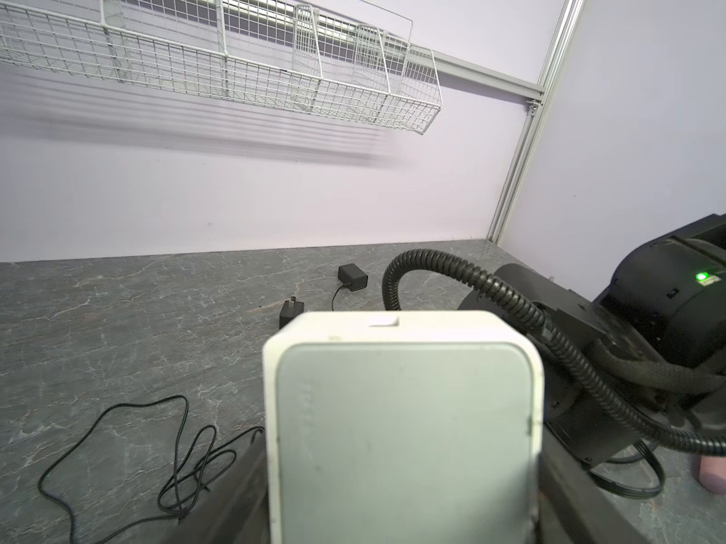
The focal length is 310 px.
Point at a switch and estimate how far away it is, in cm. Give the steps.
Location: (404, 424)
Opposite edges: (264, 427), (542, 427)
Apparent size = 542 - 264 = 278 px
Actual size ≈ 6.8 cm
Distance from the camera = focal length · actual size / apparent size = 310 · 6.8 / 278 = 7.6 cm
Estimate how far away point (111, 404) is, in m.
0.31
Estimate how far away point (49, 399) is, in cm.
30.0
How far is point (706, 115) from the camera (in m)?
0.58
